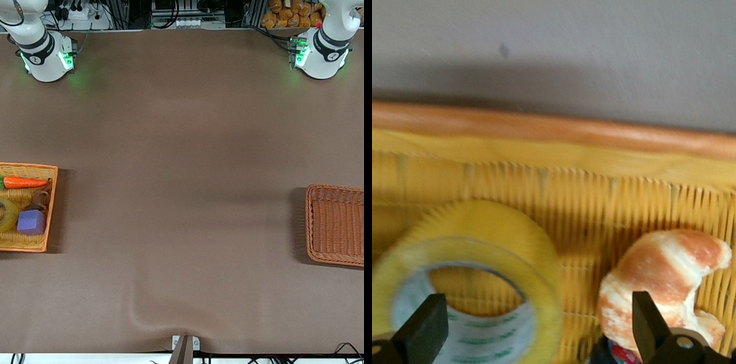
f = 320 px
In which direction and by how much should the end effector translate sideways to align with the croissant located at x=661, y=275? 6.9 centimeters right, more or less.
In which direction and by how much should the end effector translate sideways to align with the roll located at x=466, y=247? 3.9 centimeters left, more or less.
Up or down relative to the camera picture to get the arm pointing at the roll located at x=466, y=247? Up, toward the roll located at x=466, y=247.
